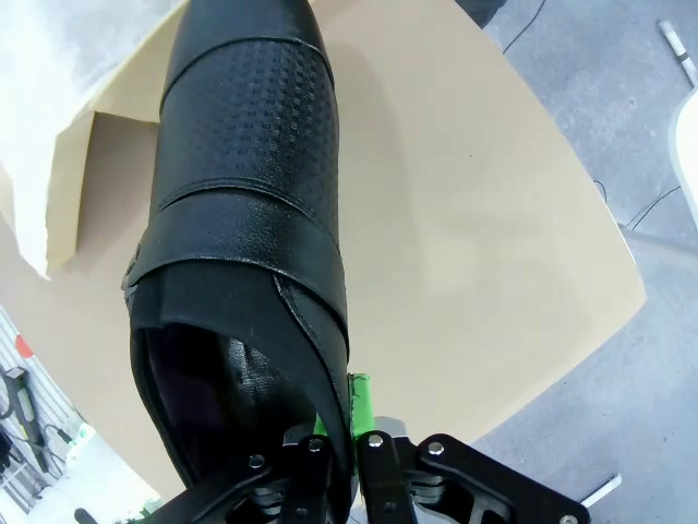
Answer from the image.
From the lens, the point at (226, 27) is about 12 centimeters away.
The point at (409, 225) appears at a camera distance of 31 centimeters.
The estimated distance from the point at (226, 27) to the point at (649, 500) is 248 centimeters.
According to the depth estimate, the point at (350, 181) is 31 centimeters from the camera.
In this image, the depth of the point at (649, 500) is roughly 139 centimeters.
